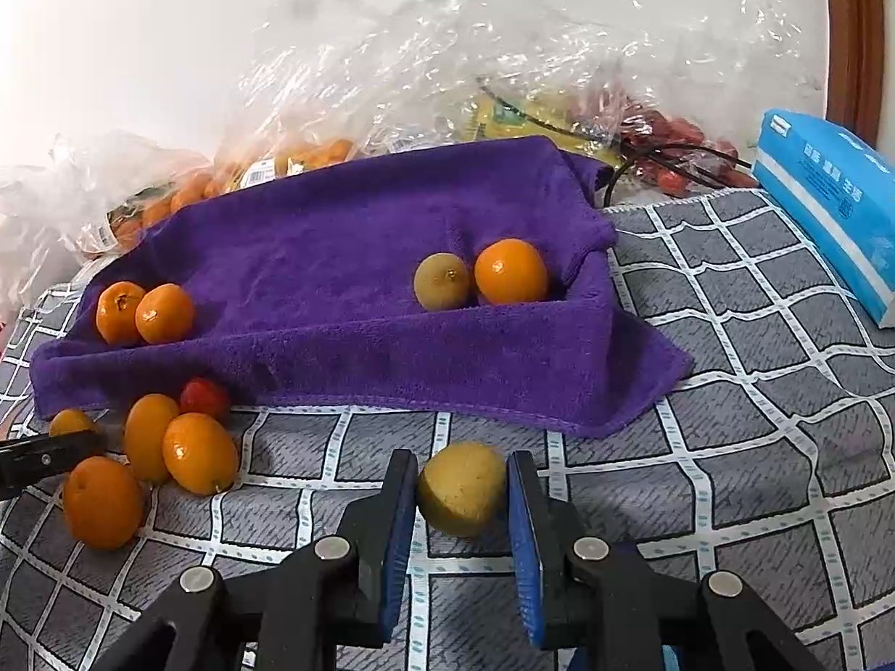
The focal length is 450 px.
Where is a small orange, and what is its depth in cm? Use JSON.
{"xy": [510, 271], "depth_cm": 19.1}
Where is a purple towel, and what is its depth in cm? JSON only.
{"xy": [297, 271], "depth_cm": 27.3}
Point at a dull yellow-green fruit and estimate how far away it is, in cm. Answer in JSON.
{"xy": [462, 480], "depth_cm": 10.9}
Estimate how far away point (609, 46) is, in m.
0.274
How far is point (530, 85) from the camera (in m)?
0.302
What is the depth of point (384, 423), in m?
0.176
